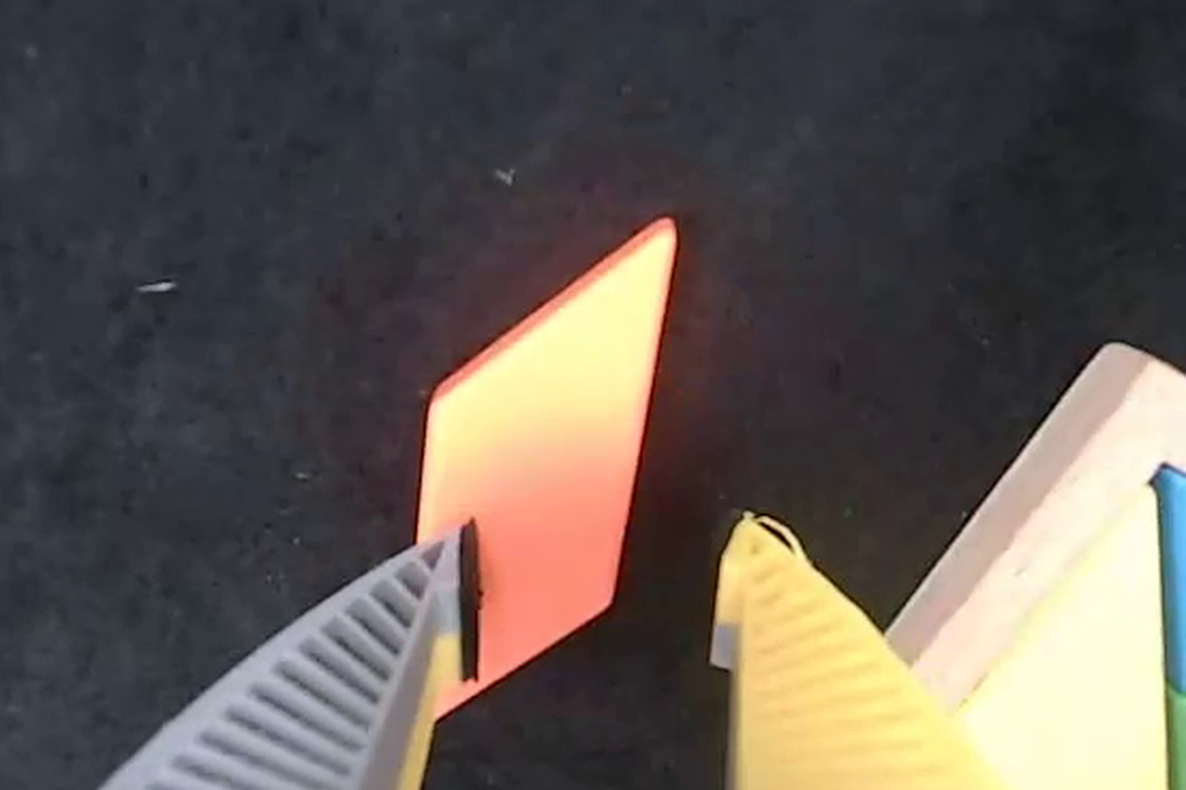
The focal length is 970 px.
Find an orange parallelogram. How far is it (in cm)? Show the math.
Pixel: (536, 427)
Endpoints: (427, 444), (631, 479)
Size in pixels = sqrt((631 - 427)**2 + (479 - 444)**2) = 207 px
Real size ~ 2.6 cm
Distance from the camera = focal length * real size / size in pixels = 970 * 2.6 / 207 = 12.2 cm
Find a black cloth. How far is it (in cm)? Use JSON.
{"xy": [928, 138], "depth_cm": 11.0}
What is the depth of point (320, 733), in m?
0.090
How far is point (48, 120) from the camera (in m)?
0.102
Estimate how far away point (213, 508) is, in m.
0.119
